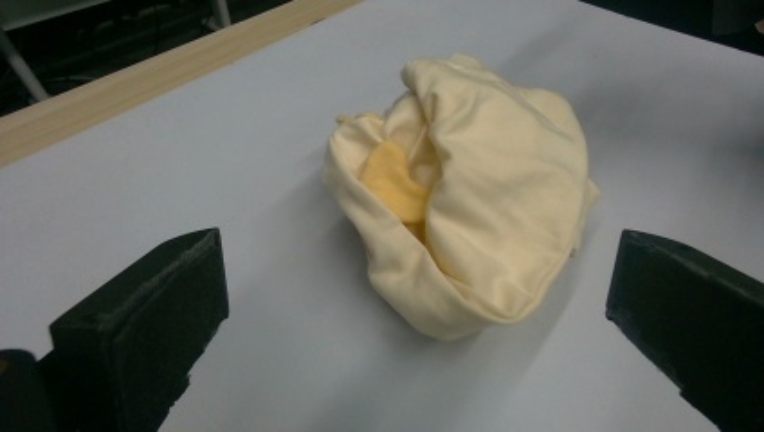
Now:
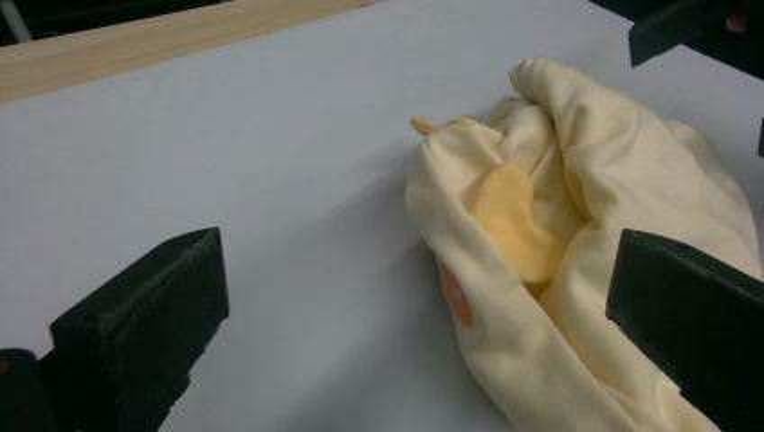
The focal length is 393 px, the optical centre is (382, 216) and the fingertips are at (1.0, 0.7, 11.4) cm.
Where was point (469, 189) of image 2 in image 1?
[362, 164]
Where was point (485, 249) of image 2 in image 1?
[372, 203]
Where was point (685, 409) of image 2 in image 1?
[513, 292]
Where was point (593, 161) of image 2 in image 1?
[439, 131]
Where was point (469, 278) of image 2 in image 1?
[362, 224]
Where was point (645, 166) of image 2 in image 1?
[485, 129]
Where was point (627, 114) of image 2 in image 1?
[468, 94]
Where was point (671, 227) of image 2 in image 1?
[498, 171]
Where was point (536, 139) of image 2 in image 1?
[411, 121]
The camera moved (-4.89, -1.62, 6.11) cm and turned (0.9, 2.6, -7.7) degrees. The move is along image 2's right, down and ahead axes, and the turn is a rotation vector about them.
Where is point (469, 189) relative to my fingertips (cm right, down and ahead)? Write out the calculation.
In image 1: (362, 164)
Lens distortion: small
Without the rotation = (362, 164) rotated by (-0.9, -2.6, 7.7) degrees = (351, 167)
Parallax in x = 351 - 469 = -118 px
Pixels from centre = 351 - 382 = -31 px
Depth = (focal length * move right - pixels from centre * move ahead) / parallax = (393 * (-4.89) - (-31) * 6.11) / (-118) = (-1921.77 - (-189.41)) / (-118) = -1732.36 / (-118) = 14.7 cm
Right of the camera = (x - centre x) * depth / focal length = (469 - 382) * 14.7 / 393 = 3.3 cm
Down from the camera = (y - centre y) * depth / focal length = (189 - 216) * 14.7 / 393 = -1.0 cm
From the fingertips = (right, down, depth) - fingertips = (3.3, -1.0, 14.7) - (1.0, 0.7, 11.4) = (2.3, -1.7, 3.3) cm
Is that point where the fingertips would close? no
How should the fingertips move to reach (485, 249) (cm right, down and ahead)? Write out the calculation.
In image 1: (372, 203)
Lens distortion: small
Without the rotation = (372, 203) rotated by (-0.9, -2.6, 7.7) degrees = (356, 207)
Parallax in x = 356 - 485 = -129 px
Pixels from centre = 356 - 382 = -26 px
Depth = (focal length * move right - pixels from centre * move ahead) / parallax = (393 * (-4.89) - (-26) * 6.11) / (-129) = (-1921.77 - (-158.86)) / (-129) = -1762.91 / (-129) = 13.7 cm
Right of the camera = (x - centre x) * depth / focal length = (485 - 382) * 13.7 / 393 = 3.6 cm
Down from the camera = (y - centre y) * depth / focal length = (249 - 216) * 13.7 / 393 = 1.2 cm
From the fingertips = (right, down, depth) - fingertips = (3.6, 1.2, 13.7) - (1.0, 0.7, 11.4) = (2.6, 0.5, 2.3) cm
Is that point where the fingertips would close? no
